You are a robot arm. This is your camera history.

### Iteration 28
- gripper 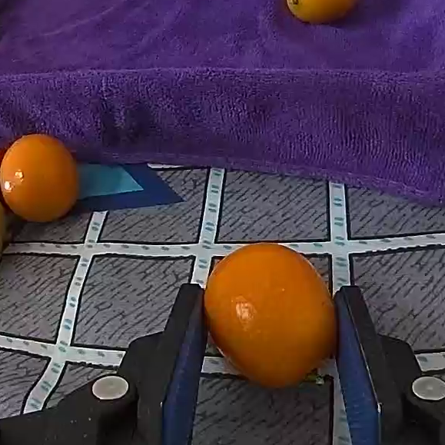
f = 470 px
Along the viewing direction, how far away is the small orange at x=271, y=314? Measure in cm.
9.9 cm.

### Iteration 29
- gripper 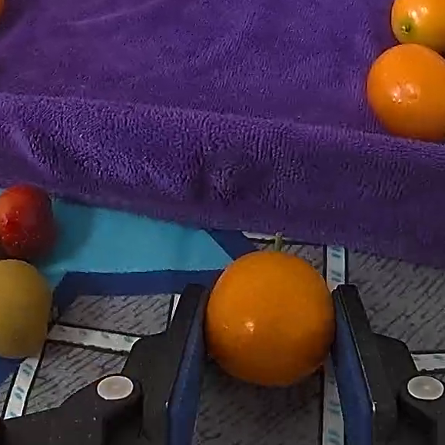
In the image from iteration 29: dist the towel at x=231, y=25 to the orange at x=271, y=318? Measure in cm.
14.3 cm.
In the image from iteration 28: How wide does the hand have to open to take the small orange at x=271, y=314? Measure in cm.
3.0 cm.
